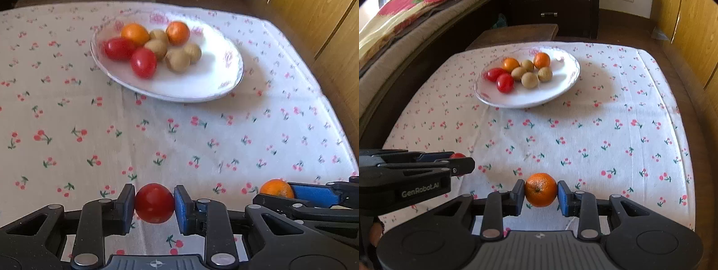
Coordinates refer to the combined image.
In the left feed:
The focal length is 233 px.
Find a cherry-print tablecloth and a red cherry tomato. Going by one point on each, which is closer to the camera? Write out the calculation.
Cherry-print tablecloth: at (63, 126), depth ≈ 21.4 cm
Red cherry tomato: at (154, 203), depth ≈ 13.4 cm
Depths: 13.4 < 21.4
Closer to the camera: red cherry tomato
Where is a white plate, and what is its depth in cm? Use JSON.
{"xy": [206, 82], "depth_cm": 27.0}
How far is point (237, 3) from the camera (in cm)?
105.3
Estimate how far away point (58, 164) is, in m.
0.193
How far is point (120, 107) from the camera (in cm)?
23.9
